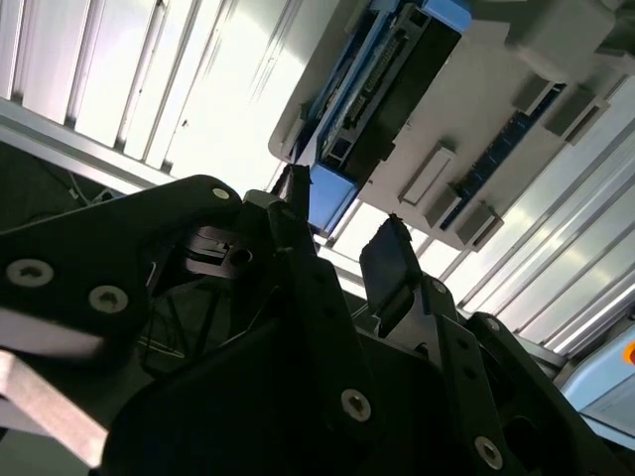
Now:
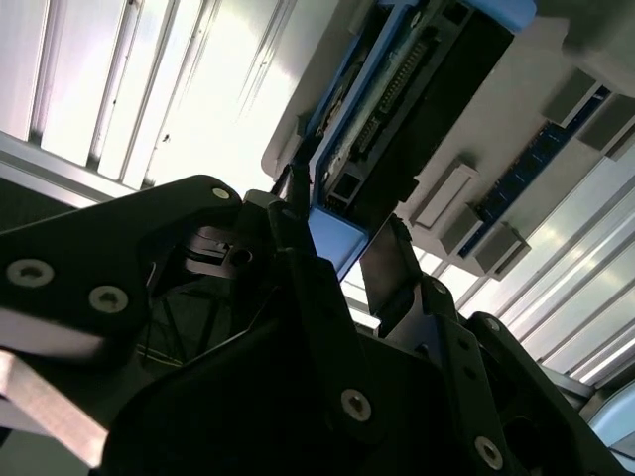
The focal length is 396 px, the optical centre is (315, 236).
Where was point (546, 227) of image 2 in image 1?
[519, 206]
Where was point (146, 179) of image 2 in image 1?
[165, 161]
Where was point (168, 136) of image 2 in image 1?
[186, 121]
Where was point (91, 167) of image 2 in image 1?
[118, 148]
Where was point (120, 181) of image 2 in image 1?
[143, 161]
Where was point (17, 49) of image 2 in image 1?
[59, 43]
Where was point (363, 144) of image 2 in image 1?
[353, 115]
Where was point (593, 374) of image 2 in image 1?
[565, 345]
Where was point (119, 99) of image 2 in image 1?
[144, 89]
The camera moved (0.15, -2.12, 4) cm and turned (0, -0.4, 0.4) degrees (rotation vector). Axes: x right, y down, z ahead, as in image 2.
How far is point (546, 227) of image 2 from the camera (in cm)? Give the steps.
Match in image 1: (519, 206)
Lens distortion: small
With the camera's turn undone = (519, 206) rotated by (0, 0.4, -0.4) degrees = (522, 204)
Parallax in x = 522 − 546 = -24 px
Pixels from centre = 522 − 315 = 207 px
Depth = (focal length × move right − pixels from centre × move ahead) ÷ parallax = (396 × 0.15 − 207 × 4) ÷ (-24) = (59.4 − 828) ÷ (-24) = -768.6 ÷ (-24) = 32.0 cm
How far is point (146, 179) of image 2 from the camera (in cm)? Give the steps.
Match in image 1: (165, 161)
Lens distortion: small
With the camera's turn undone = (165, 161) rotated by (0, 0.4, -0.4) degrees = (168, 162)
Parallax in x = 168 − 146 = 22 px
Pixels from centre = 168 − 315 = -147 px
Depth = (focal length × move right − pixels from centre × move ahead) ÷ parallax = (396 × 0.15 − (-147) × 4) ÷ 22 = (59.4 − (-588)) ÷ 22 = 647.4 ÷ 22 = 29.4 cm
